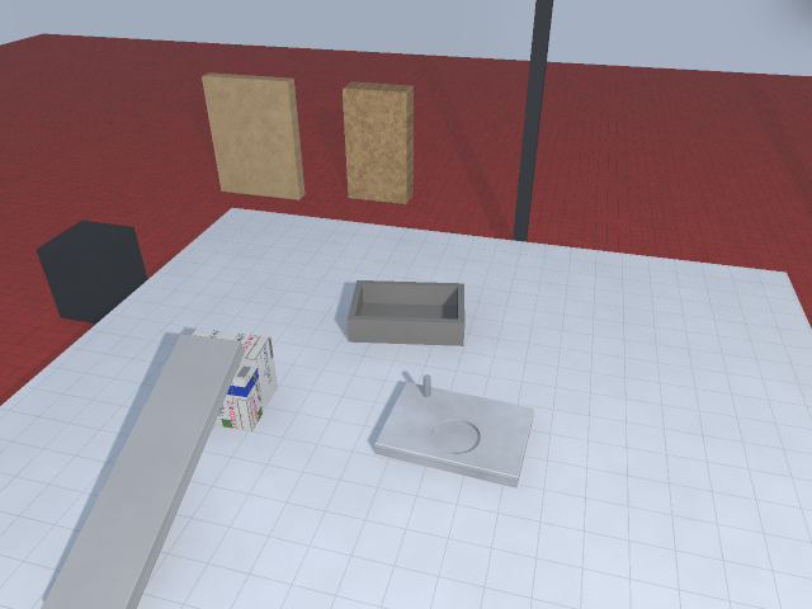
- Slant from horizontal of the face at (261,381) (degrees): 90
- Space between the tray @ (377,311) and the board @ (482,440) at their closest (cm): 7
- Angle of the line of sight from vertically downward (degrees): 57
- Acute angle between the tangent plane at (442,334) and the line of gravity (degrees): 0
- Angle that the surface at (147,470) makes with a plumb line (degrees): 72
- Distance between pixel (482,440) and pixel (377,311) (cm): 20
